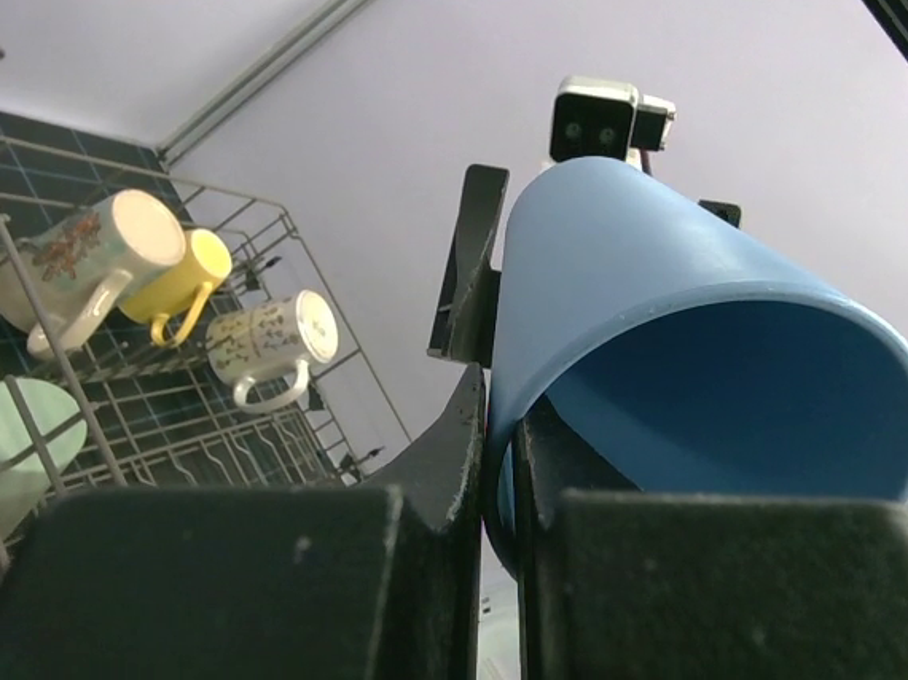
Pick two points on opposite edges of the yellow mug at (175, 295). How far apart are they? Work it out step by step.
Physical size ~ 11.5 cm
Endpoints: (150, 324), (223, 242)
Apparent size = sqrt((223 - 150)**2 + (324 - 242)**2) = 110 px
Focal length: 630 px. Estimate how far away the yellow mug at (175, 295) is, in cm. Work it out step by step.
Depth = focal length * physical size / apparent size = 630 * 11.5 / 110 = 65.9 cm
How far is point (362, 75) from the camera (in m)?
0.93
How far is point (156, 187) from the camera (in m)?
0.90
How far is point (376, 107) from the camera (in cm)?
92.1
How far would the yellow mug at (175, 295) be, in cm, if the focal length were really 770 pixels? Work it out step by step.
Depth = focal length * physical size / apparent size = 770 * 11.5 / 110 = 80.5 cm
